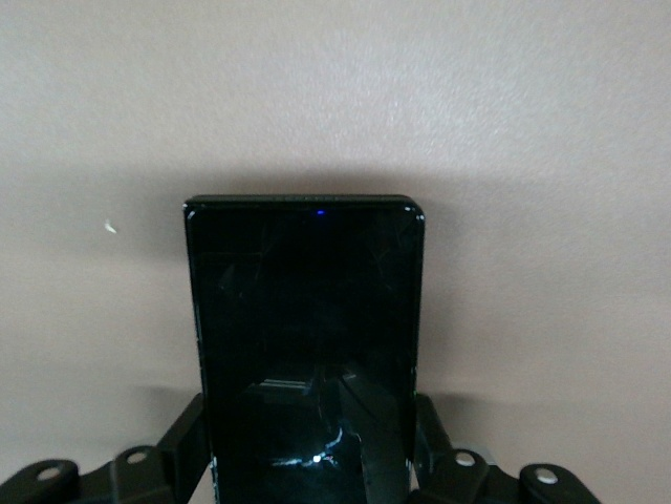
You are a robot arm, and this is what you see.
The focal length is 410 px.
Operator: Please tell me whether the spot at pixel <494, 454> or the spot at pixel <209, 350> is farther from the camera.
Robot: Farther: the spot at pixel <494, 454>
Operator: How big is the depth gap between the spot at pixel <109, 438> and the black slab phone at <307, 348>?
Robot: 0.027 metres.
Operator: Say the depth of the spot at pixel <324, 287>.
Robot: That's 0.120 metres.
